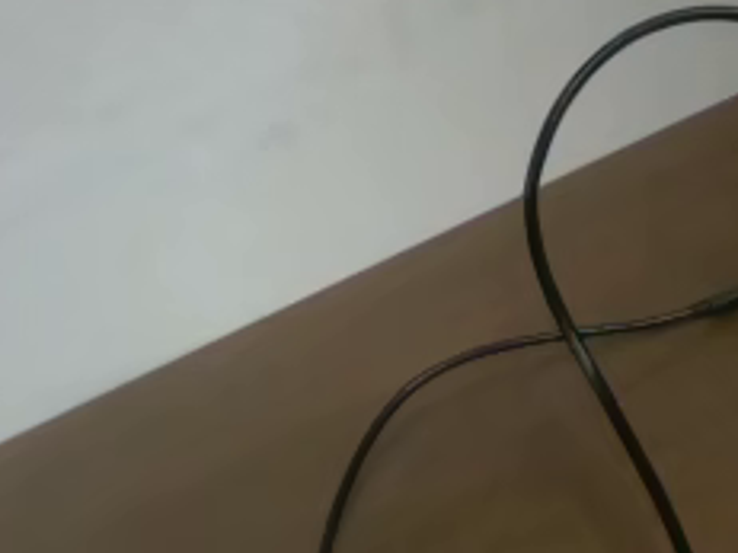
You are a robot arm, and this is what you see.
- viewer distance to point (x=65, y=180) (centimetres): 62
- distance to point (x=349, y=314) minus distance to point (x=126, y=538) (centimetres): 9
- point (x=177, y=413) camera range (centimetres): 60
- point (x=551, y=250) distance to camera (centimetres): 54
